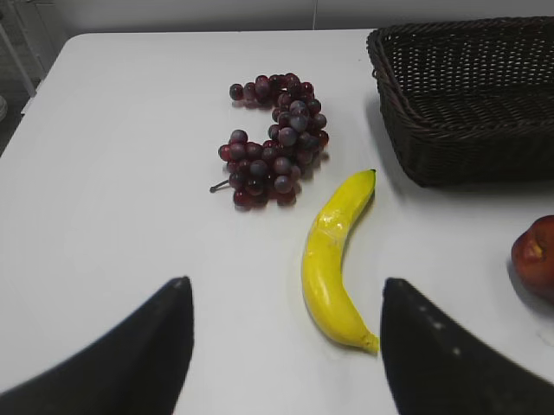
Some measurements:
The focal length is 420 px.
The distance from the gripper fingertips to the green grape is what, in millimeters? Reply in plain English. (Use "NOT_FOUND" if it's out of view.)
NOT_FOUND
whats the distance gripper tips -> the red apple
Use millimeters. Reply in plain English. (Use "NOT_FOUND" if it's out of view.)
The fingertips are 310mm from the red apple.
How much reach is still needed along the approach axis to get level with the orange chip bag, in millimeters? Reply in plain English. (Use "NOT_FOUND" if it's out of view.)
NOT_FOUND
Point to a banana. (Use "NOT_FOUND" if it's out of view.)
(x=337, y=259)
